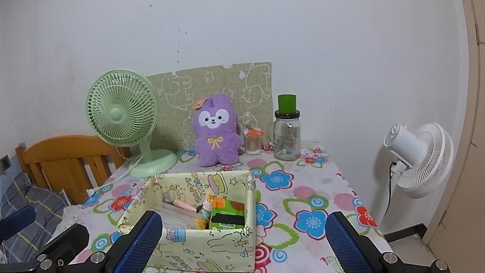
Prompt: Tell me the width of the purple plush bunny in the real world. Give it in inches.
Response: approx. 4.8 inches

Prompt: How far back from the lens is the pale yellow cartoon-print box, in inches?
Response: approx. 9.8 inches

